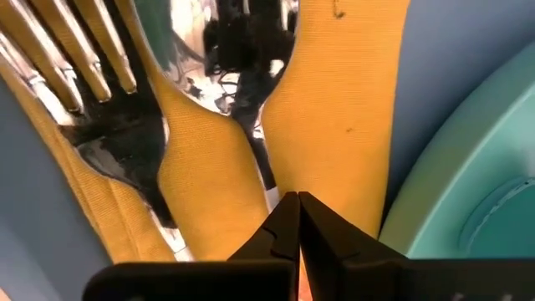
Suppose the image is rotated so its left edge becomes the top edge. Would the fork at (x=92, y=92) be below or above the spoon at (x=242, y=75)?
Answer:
above
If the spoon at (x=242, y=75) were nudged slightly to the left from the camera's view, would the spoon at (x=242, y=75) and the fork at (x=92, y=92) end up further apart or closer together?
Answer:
closer together
